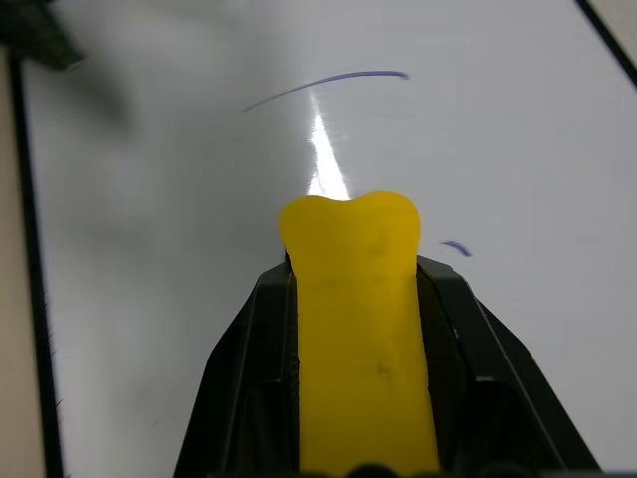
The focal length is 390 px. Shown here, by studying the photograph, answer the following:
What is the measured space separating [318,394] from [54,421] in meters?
0.09

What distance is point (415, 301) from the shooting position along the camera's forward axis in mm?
85

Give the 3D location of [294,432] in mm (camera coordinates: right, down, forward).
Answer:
(-3, 31, 63)

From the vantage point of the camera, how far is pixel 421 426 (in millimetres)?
73

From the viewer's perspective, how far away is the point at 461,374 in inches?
2.45

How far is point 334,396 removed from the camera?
0.07 m

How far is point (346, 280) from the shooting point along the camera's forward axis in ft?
0.28

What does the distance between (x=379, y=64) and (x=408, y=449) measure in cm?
13.4

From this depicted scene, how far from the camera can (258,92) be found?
147mm

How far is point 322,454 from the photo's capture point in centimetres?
7.1

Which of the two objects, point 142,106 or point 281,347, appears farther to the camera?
point 142,106

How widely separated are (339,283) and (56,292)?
0.09 metres

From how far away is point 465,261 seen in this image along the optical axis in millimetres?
129

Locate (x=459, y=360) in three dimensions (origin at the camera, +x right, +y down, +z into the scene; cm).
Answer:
(2.4, 2.0, 6.3)

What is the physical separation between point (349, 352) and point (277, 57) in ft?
0.39

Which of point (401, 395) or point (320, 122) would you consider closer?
point (401, 395)

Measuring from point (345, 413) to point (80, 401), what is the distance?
0.09m

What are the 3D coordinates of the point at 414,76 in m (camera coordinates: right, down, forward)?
(0.039, -0.062, 0.150)

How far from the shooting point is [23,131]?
13.5cm

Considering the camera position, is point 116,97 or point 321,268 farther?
point 116,97
